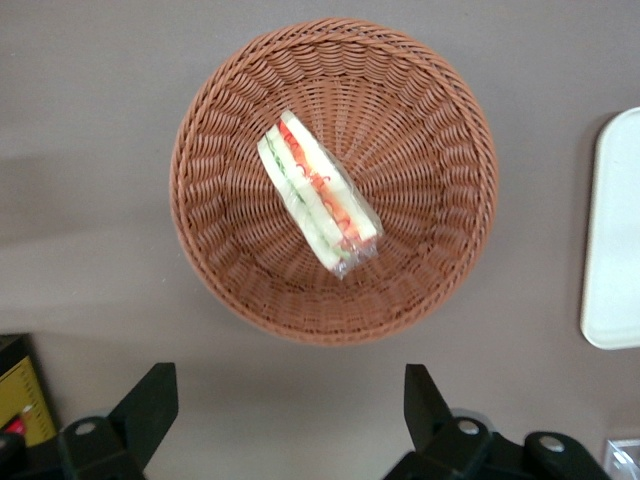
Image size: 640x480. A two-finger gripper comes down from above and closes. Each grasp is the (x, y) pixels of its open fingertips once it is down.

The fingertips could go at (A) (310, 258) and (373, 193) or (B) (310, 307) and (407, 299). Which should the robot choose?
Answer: A

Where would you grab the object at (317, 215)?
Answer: [[305, 255], [374, 192]]

